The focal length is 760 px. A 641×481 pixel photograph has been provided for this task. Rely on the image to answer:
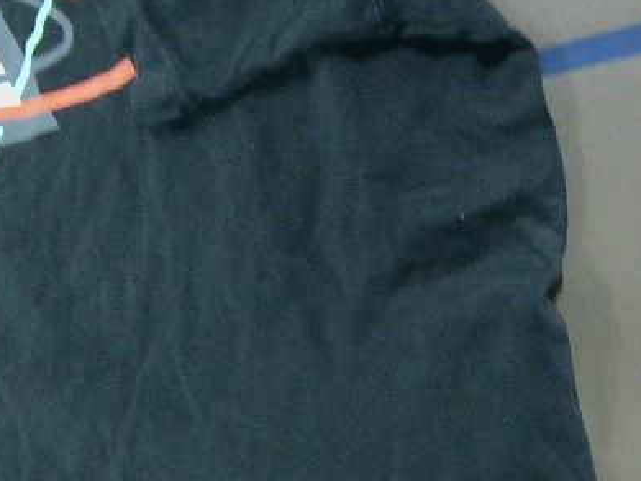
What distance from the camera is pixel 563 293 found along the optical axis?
250 millimetres

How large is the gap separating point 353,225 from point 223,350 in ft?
0.244

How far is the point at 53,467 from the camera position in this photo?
34.9cm

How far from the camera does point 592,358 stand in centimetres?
24.4

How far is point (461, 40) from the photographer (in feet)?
0.876

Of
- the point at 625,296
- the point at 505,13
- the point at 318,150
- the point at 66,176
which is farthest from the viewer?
the point at 66,176

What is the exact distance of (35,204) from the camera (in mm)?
356

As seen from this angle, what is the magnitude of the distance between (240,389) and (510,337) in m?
0.109

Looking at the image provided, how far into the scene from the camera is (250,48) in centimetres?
30.0

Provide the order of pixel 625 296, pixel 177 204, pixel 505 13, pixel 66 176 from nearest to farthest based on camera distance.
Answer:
pixel 625 296
pixel 505 13
pixel 177 204
pixel 66 176

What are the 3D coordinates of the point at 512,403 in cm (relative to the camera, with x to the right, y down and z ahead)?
(6.6, 5.6, 25.4)

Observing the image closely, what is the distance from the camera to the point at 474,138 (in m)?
0.264

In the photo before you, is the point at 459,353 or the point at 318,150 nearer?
the point at 459,353

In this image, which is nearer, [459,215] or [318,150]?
[459,215]

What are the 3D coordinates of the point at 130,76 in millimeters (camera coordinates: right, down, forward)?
(-79, -69, 335)

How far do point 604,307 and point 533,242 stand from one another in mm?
32

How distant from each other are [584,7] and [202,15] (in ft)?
0.475

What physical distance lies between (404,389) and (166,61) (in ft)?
0.526

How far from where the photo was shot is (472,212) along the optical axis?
26.3 cm

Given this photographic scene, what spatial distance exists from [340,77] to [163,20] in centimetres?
7.8

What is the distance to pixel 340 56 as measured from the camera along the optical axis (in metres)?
0.287

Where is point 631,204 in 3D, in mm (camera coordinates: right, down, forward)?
(102, -12, 241)

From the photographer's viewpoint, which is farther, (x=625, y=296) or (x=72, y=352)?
(x=72, y=352)
